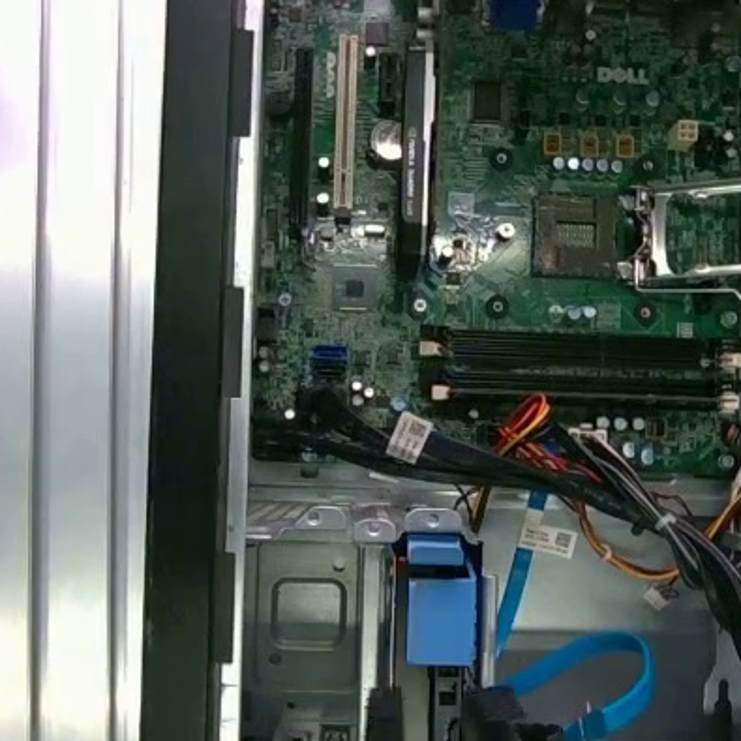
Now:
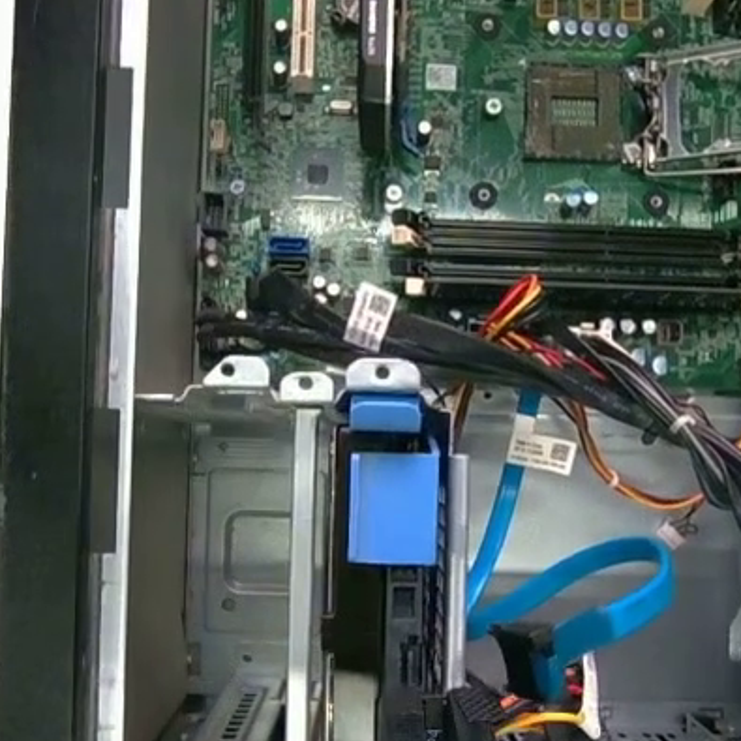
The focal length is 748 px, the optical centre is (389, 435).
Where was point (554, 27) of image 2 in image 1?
[558, 162]
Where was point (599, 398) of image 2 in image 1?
[596, 499]
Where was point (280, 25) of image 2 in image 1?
[323, 162]
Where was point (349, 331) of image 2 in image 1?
[391, 447]
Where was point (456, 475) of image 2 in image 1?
[488, 592]
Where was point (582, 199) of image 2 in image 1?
[582, 313]
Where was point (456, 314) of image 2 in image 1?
[474, 413]
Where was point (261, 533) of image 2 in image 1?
[302, 596]
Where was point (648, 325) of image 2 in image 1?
[637, 422]
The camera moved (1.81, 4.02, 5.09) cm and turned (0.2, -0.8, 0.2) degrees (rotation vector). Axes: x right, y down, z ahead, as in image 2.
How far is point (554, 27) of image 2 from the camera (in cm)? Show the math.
Match in image 1: (558, 162)
Lens distortion: small
Without the rotation = (558, 162) rotated by (-0.2, 0.8, -0.2) degrees = (568, 163)
Shift in y = 163 - 27 = 136 px
Pixels from centre = 163 - 435 = -272 px
Depth = (focal length * move down - pixels from centre * move ahead) / shift = (748 * 4.02 - (-272) * 5.09) / 136 = (3006.96 - (-1384.48)) / 136 = 4391.44 / 136 = 32.3 cm
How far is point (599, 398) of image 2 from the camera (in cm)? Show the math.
Match in image 1: (596, 499)
Lens distortion: small
Without the rotation = (596, 499) rotated by (-0.2, 0.8, -0.2) degrees = (608, 501)
Shift in y = 501 - 398 = 103 px
Pixels from centre = 501 - 435 = 66 px
Depth = (focal length * move down - pixels from centre * move ahead) / shift = (748 * 4.02 - 66 * 5.09) / 103 = (3006.96 - 335.94) / 103 = 2671.02 / 103 = 25.9 cm
